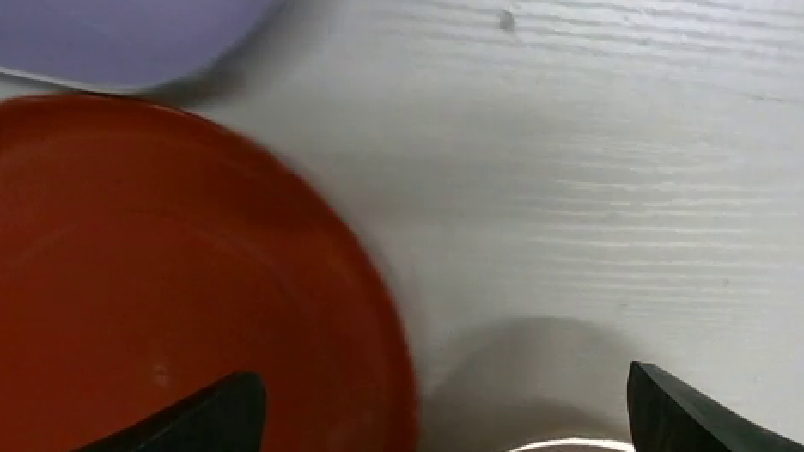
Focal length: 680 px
> Along the approach direction, how far is the red plate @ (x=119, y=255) past the fingertips?
Approximately 59 millimeters.
> The red plate sideways from the fingers: how far?
Left 100 millimeters.
